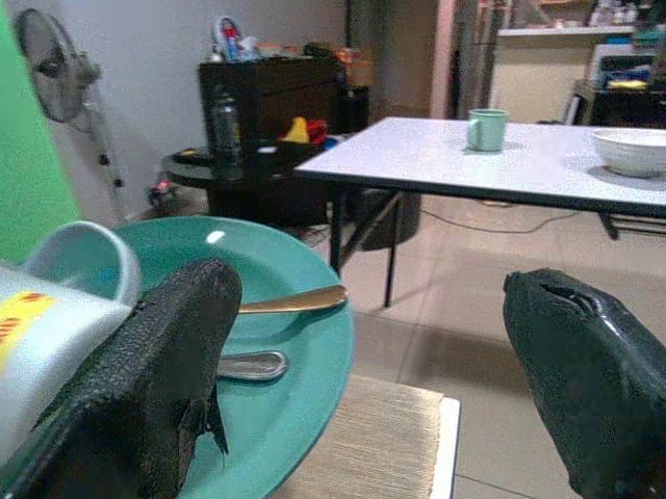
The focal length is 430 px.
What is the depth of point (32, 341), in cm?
12.8
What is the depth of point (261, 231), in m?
0.246
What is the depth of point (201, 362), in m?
0.078
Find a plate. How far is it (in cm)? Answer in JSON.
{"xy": [286, 417], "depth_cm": 15.8}
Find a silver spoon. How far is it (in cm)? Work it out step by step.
Position in the image: (251, 364)
Endpoints: (252, 352), (252, 382)
Span in the image = 382 - 352 = 30 px
Real span: about 1.3 cm
Distance from the camera = focal length * real span / span in the image = 430 * 1.3 / 30 = 18.6 cm
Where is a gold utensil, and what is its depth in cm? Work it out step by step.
Position in the image: (292, 299)
Endpoints: (245, 314), (346, 293)
Span in the image = sqrt((346 - 245)^2 + (314 - 293)^2) = 103 px
Real span: about 5.1 cm
Distance from the camera = focal length * real span / span in the image = 430 * 5.1 / 103 = 21.3 cm
